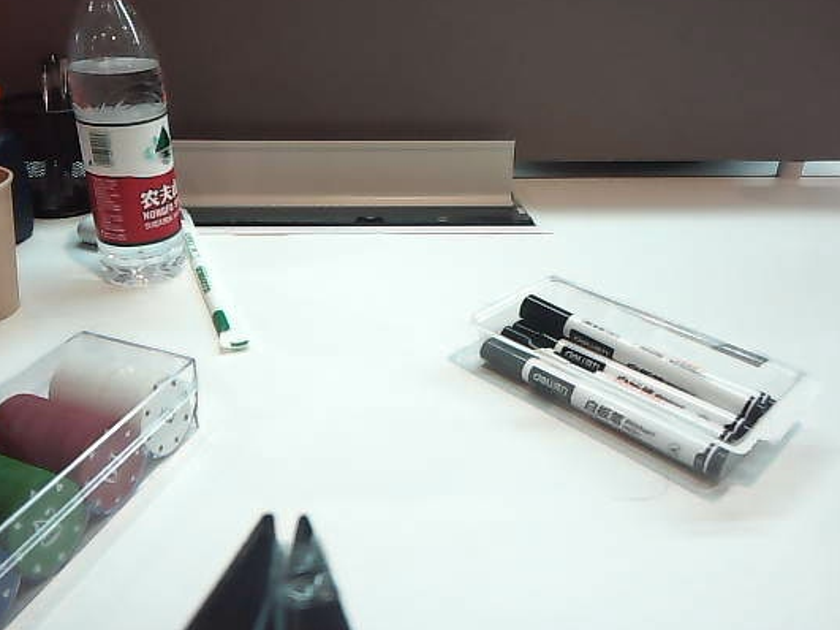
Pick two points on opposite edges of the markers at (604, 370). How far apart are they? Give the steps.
Real size: about 13.4 cm
Edges: (509, 326), (741, 433)
Apparent size = sqrt((741 - 509)^2 + (433 - 326)^2) = 255 px
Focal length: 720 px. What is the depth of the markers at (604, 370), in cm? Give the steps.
Depth = focal length * real size / apparent size = 720 * 13.4 / 255 = 37.8 cm
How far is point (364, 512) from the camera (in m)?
0.328
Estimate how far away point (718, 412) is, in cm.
37.3
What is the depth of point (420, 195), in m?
0.720
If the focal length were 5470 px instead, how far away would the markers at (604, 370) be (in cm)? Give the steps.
Depth = focal length * real size / apparent size = 5470 * 13.4 / 255 = 287.4 cm
